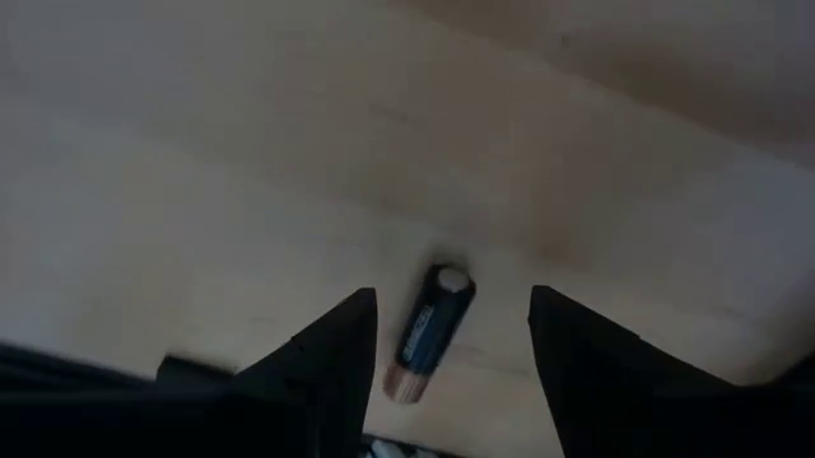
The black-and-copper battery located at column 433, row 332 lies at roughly 11.8 cm from the camera.
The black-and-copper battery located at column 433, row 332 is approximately 1.4 cm in width.
